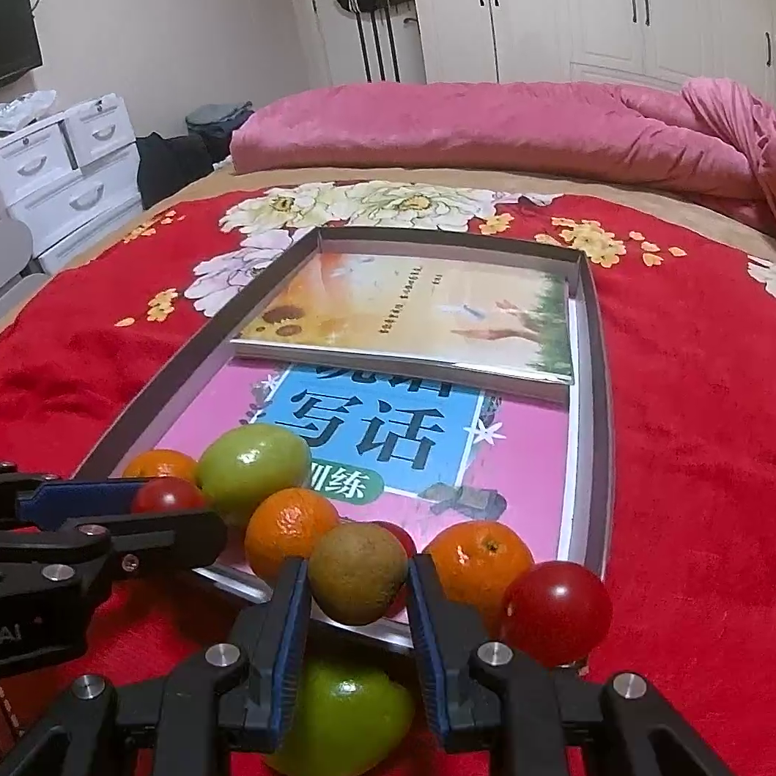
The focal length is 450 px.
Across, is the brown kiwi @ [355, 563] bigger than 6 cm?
no
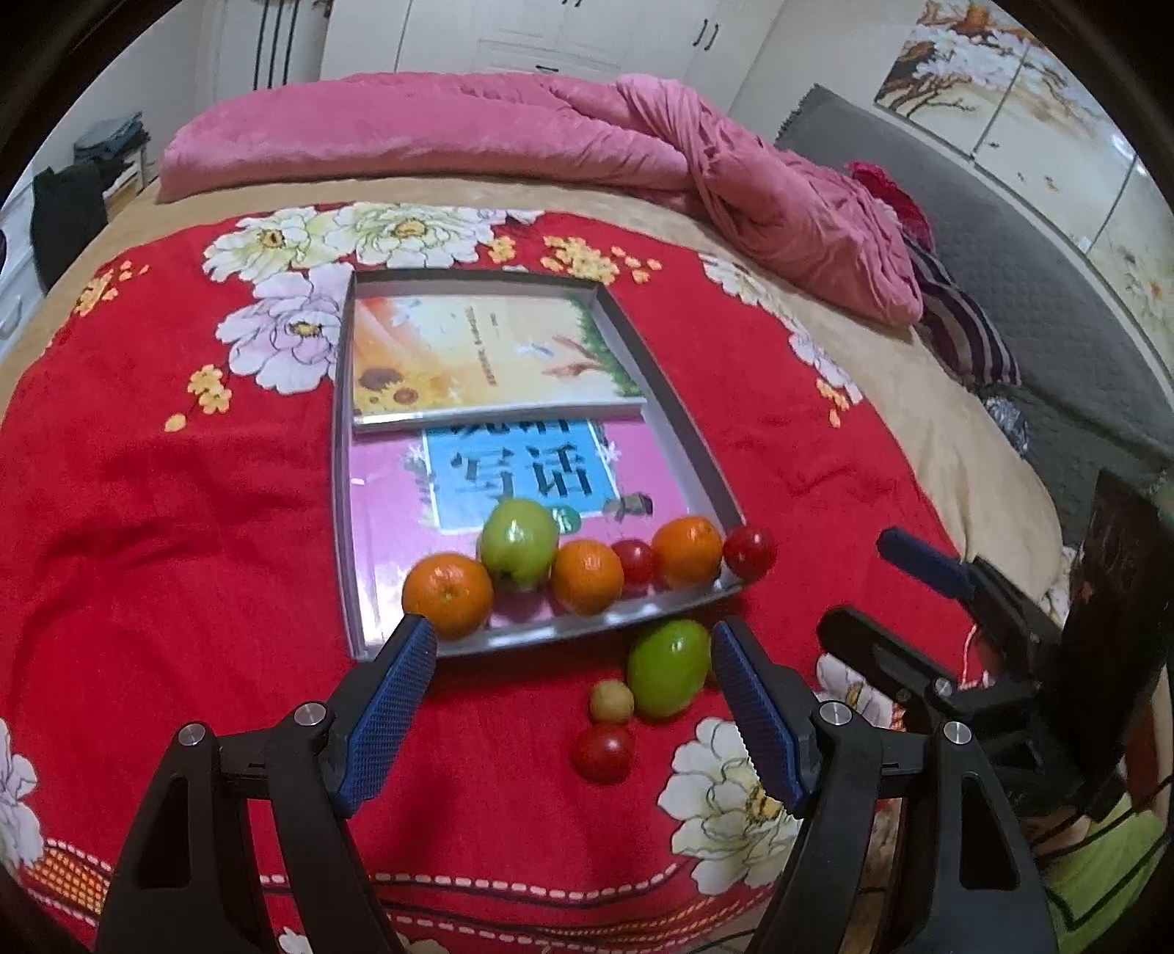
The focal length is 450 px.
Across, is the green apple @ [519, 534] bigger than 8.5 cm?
no
